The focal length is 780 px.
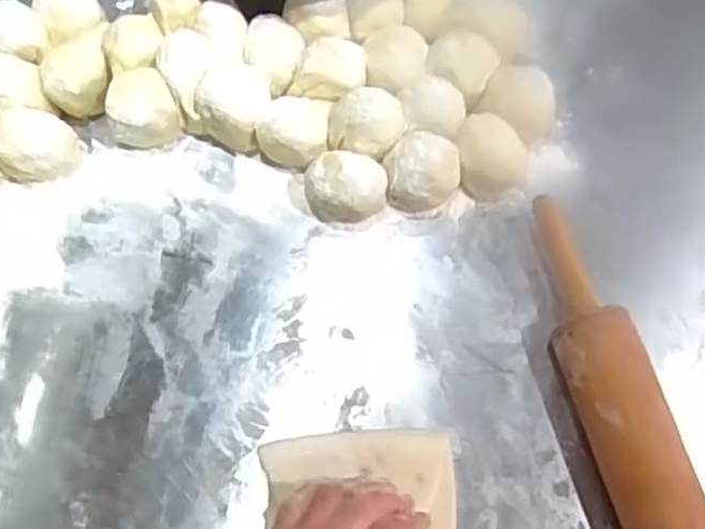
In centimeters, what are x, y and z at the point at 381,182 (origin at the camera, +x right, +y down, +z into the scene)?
(2.0, -5.7, 54.6)

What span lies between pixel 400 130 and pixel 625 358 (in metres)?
0.22

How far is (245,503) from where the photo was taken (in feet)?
1.69

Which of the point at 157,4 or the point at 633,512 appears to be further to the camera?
the point at 157,4

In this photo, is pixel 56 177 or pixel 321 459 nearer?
pixel 321 459

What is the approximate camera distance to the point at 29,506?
0.53 meters

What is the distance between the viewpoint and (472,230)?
1.912 feet

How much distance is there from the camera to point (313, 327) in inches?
21.98

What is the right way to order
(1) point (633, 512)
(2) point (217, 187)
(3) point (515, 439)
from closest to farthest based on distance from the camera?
(1) point (633, 512)
(3) point (515, 439)
(2) point (217, 187)

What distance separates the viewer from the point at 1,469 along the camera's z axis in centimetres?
53.4

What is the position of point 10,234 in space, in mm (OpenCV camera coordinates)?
(-254, -22, 575)

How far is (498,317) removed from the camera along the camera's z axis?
22.22 inches

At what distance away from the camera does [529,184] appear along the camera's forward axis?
1.948ft

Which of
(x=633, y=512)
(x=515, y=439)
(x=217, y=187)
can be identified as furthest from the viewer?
(x=217, y=187)

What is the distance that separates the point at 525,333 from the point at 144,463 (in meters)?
0.28

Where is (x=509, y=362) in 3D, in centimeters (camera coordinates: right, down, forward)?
(11.0, 6.9, 55.2)

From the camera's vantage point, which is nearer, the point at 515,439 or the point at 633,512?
the point at 633,512

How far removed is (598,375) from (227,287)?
262 millimetres

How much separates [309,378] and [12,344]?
21.5 centimetres

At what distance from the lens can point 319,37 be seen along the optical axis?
58.0 centimetres

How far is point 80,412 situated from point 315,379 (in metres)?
0.17

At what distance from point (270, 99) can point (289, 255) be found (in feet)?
0.38

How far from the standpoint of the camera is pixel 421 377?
54.8 centimetres
